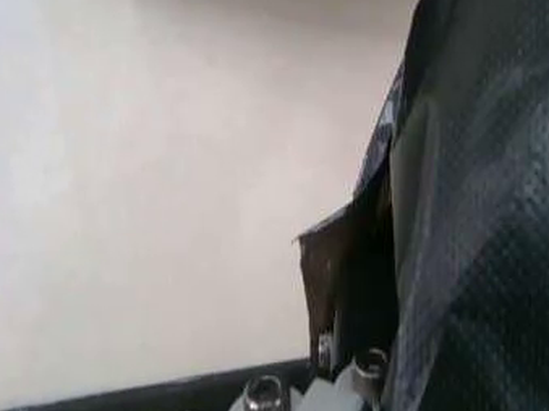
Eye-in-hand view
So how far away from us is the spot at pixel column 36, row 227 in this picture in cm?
46.3
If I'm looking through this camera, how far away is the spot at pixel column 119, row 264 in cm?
49.5
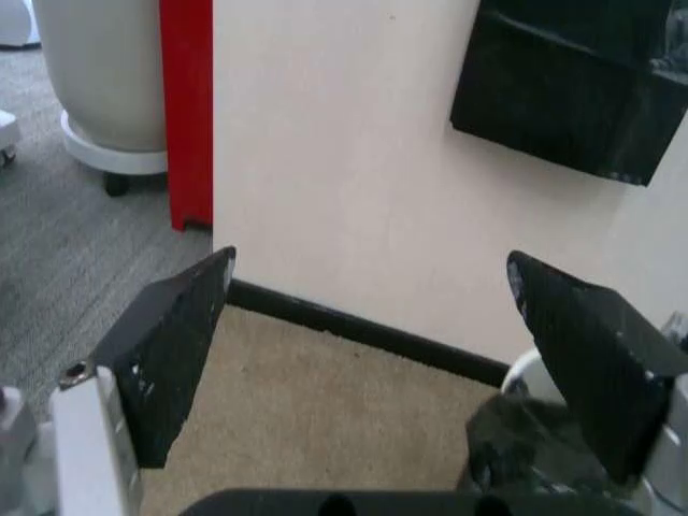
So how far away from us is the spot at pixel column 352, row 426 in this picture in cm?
65.7
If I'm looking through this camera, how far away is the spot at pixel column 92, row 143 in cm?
87.2
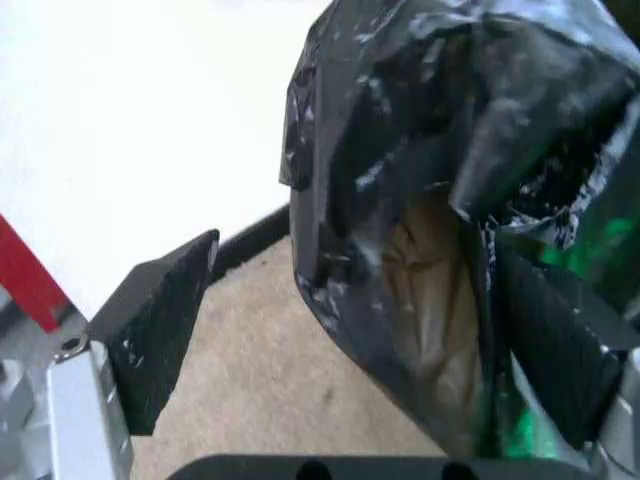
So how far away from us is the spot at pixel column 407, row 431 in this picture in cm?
37.5
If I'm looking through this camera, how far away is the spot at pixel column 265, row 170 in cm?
60.7
